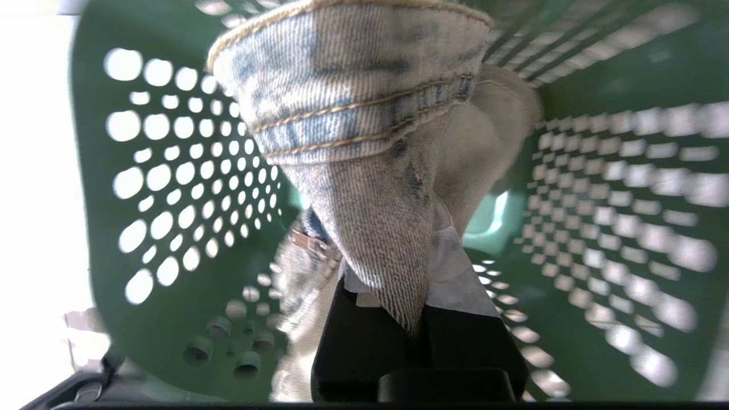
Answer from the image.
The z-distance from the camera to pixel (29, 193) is 604mm.
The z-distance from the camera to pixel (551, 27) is 257mm.
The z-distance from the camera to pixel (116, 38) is 233mm.
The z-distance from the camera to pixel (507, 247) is 454mm.
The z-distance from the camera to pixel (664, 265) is 244mm.
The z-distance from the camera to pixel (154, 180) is 286mm.
